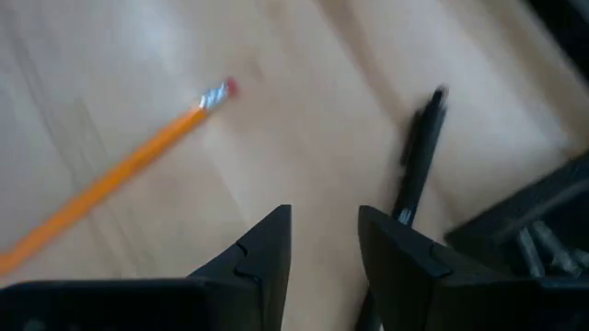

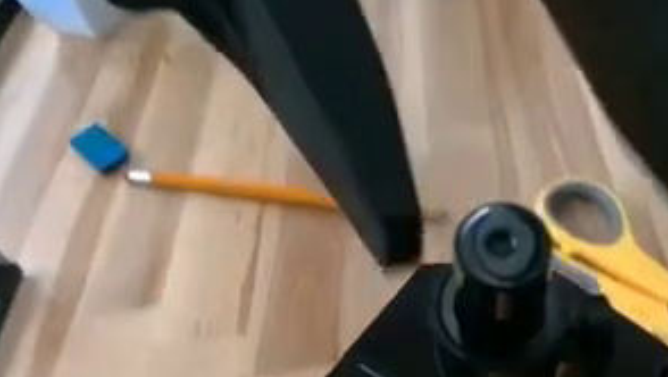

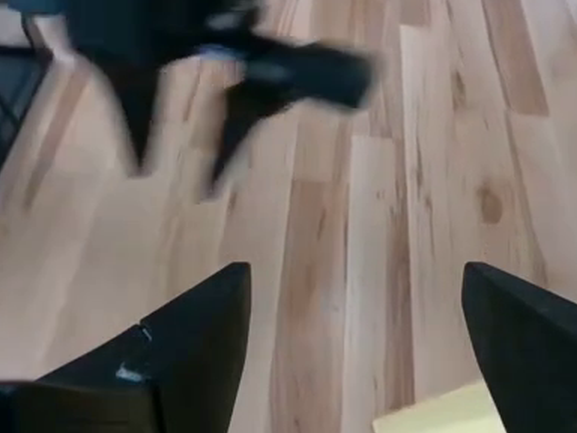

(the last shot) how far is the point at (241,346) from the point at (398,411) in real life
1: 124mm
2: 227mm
2
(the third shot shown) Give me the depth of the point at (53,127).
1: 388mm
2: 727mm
1
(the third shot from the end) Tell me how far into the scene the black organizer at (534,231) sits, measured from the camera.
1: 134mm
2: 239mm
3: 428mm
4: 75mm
1
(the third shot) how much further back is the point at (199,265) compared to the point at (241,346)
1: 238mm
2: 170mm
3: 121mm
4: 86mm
1
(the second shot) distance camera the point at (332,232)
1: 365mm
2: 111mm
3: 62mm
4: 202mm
1
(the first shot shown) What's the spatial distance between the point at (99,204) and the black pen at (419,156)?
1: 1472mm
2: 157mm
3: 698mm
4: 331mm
2
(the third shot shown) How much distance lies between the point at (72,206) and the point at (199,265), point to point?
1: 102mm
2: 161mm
1
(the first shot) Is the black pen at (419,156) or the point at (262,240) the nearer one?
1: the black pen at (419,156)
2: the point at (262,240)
2
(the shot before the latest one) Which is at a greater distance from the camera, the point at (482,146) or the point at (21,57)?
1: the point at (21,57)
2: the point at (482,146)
1
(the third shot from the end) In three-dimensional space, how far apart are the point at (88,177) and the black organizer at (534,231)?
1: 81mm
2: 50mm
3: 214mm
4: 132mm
3
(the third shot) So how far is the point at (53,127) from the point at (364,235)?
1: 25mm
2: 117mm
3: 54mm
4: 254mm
4
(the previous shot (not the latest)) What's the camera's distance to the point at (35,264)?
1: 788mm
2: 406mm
2
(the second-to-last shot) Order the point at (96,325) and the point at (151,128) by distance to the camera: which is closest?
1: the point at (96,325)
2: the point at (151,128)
1
